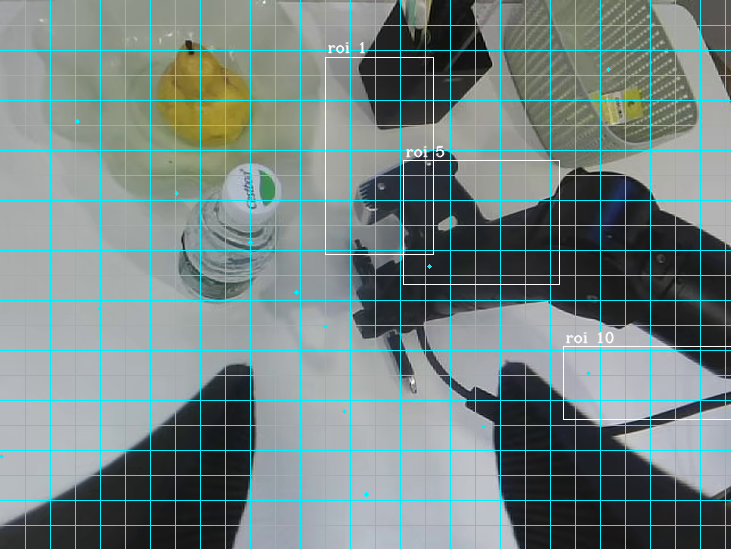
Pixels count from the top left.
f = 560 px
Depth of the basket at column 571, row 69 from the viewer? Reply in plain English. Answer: 22.1 inches.
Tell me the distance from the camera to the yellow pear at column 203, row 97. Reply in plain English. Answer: Estimated at 17.3 inches.
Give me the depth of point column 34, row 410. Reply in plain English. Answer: Looks like 15.6 inches.
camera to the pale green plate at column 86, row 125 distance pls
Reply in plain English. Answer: Roughly 17.0 inches from the viewpoint.
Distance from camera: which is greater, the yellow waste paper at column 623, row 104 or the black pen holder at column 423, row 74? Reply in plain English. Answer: Looks like the yellow waste paper.
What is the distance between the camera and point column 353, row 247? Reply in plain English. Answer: Roughly 20.5 inches.
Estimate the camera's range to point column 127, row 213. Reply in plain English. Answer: Depth: 17.9 inches.
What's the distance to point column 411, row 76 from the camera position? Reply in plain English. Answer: That's 19.5 inches.
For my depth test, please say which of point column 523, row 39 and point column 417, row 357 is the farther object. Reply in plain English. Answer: Point column 523, row 39 lies farther out.
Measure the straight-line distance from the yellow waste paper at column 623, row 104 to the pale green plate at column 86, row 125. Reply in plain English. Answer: Straight line: 22.3 inches.
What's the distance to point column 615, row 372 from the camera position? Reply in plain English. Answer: The camera is 23.3 inches from point column 615, row 372.
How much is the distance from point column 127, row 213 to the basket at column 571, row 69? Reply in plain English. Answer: Around 17.2 inches.
